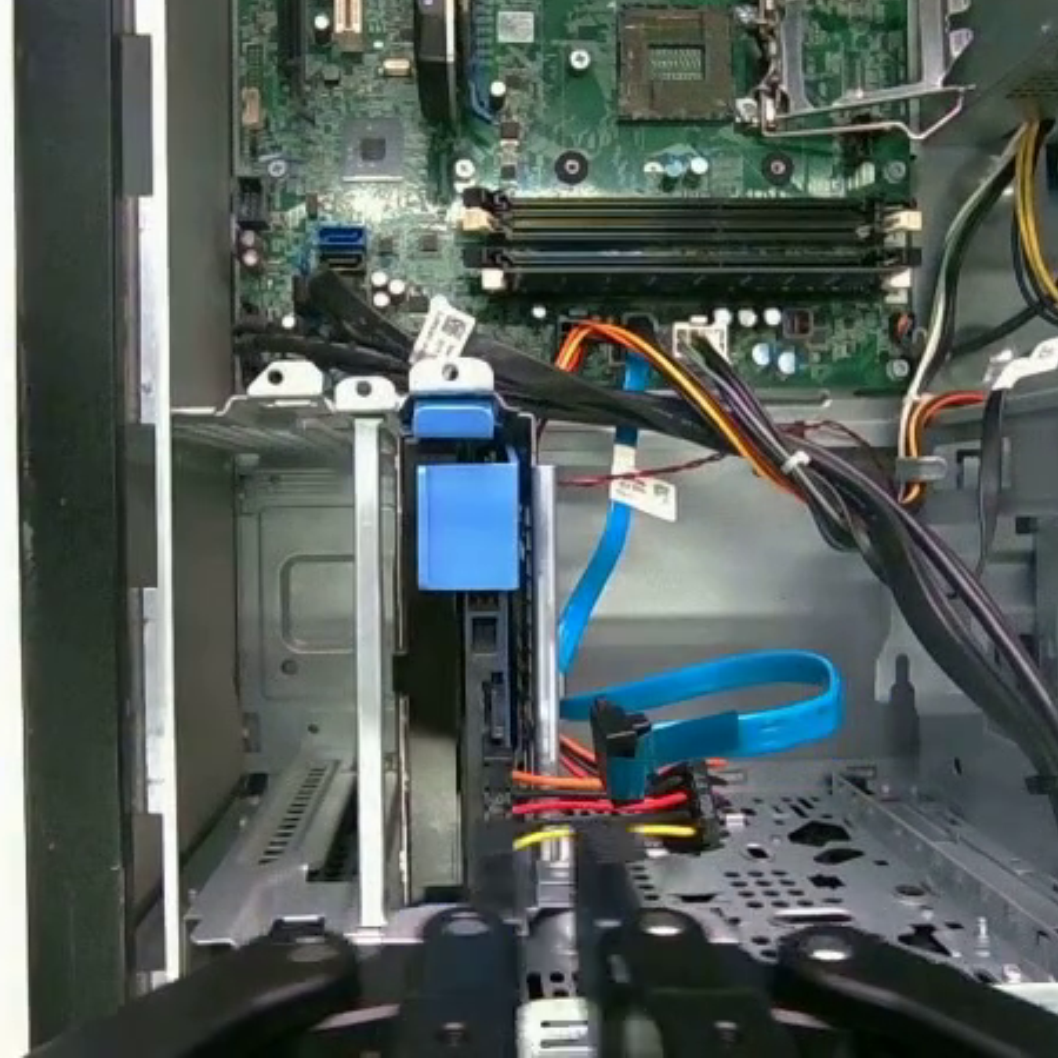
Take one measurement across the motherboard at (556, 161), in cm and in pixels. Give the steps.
True size ≈ 24.2 cm
Edge pixels: (238, 161), (911, 161)
Size in the image = 911 - 238 = 673 px
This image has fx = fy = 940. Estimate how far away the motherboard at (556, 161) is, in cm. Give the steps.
Distance from the camera = focal length × true size / size in the image = 940 × 24.2 / 673 = 33.8 cm
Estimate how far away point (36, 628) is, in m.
0.174
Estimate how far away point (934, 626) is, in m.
0.235
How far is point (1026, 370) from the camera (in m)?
0.267
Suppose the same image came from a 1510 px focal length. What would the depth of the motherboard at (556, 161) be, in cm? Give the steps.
Distance from the camera = focal length × true size / size in the image = 1510 × 24.2 / 673 = 54.3 cm
